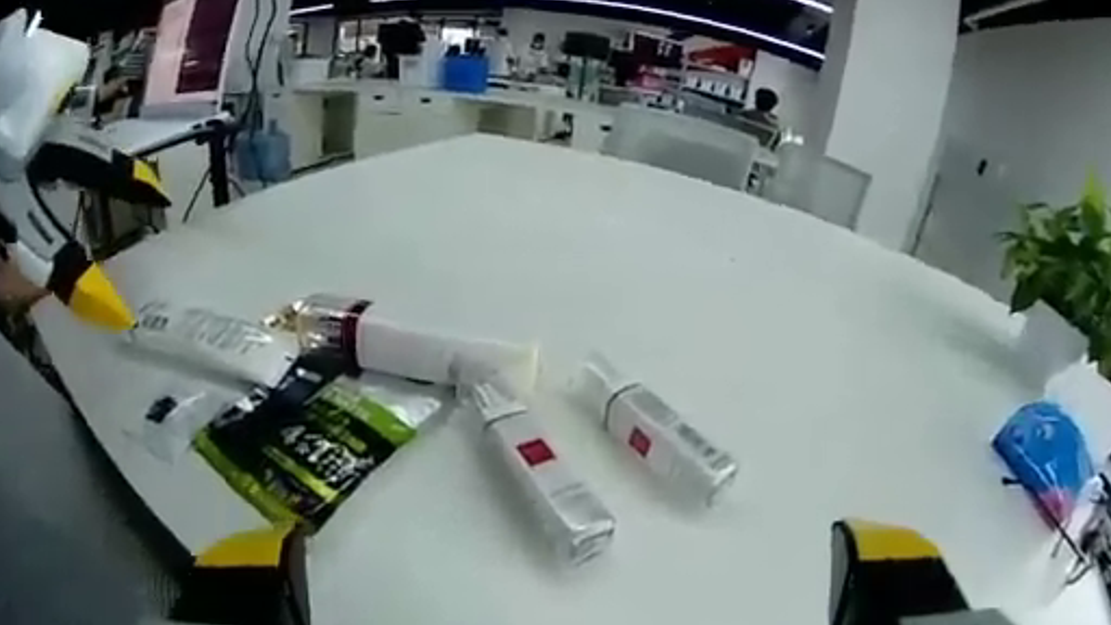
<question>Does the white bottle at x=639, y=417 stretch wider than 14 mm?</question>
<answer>Yes.</answer>
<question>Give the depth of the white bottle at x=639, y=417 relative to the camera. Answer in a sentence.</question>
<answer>Seen from the camera, the white bottle at x=639, y=417 lies at a depth of 253 mm.</answer>
